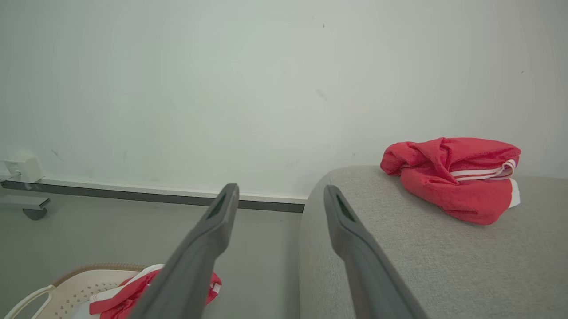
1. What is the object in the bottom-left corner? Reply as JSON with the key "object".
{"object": "basket"}
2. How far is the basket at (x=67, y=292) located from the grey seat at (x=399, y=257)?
approx. 60.2 centimetres
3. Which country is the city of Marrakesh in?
Morocco
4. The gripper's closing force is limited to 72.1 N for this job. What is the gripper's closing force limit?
The closing force limit is 72.1 N.
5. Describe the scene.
A gripper's two dark fingers point into a room with a plain pale wall and a grey floor. A crumpled red garment with white stripes lies on a grey upholstered surface to the right. At the lower left, a light-coloured container holds more red and white fabric.
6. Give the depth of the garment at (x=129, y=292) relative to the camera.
approx. 42.1 centimetres
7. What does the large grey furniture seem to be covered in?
It seems to be covered in woven fabric.
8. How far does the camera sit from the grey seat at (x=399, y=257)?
approx. 25.3 centimetres
